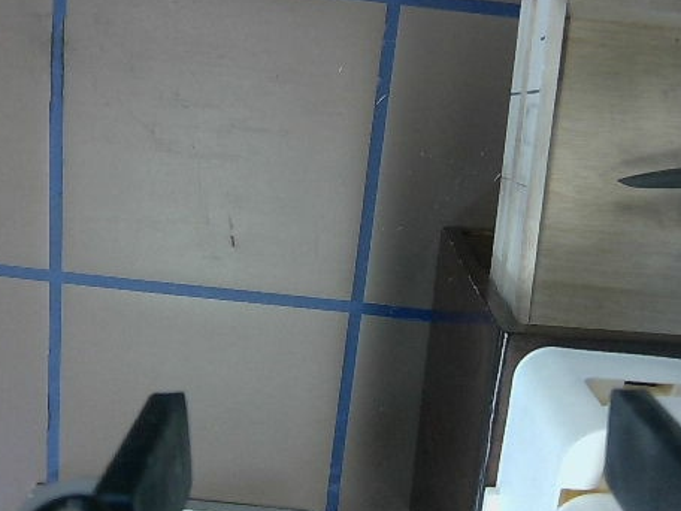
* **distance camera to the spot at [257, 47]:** 50.3 cm.
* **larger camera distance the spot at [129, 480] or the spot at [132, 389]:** The spot at [132, 389].
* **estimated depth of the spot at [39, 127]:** 52.2 cm.
